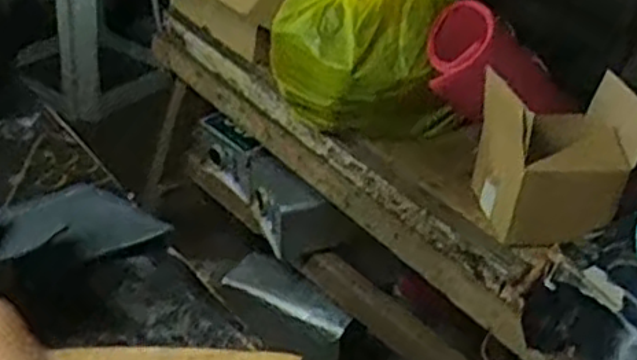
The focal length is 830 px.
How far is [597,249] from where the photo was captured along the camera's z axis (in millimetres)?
663

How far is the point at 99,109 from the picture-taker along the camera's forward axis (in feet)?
6.86

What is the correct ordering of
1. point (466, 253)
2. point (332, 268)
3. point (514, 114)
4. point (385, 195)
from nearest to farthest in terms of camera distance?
point (514, 114)
point (466, 253)
point (385, 195)
point (332, 268)

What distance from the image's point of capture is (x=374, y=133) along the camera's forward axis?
3.545 feet

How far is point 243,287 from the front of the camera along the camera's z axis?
1.36m

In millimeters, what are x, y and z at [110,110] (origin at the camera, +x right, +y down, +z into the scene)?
(-523, -175, 2111)

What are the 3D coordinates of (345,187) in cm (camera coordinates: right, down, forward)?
(3.7, 1.0, 115.1)

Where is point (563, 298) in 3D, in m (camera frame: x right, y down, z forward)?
(0.193, 0.093, 0.649)

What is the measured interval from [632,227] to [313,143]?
0.57 m

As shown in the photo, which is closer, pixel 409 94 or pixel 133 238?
pixel 133 238

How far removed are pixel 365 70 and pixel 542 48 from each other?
163.8 centimetres

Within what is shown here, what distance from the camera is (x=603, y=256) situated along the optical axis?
2.158ft

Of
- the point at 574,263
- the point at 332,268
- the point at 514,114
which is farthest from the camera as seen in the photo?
the point at 332,268

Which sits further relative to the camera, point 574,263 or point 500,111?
point 500,111

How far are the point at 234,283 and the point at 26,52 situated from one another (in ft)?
3.18

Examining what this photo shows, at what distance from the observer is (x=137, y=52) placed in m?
2.27

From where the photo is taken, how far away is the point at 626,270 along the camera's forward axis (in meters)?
0.64

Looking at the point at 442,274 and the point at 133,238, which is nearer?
the point at 133,238

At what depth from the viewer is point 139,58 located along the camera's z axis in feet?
7.46

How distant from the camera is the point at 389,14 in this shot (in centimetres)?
107.3

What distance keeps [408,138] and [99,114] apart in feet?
4.08

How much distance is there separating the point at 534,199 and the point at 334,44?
1.014 feet

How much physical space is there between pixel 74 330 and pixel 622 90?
727 millimetres
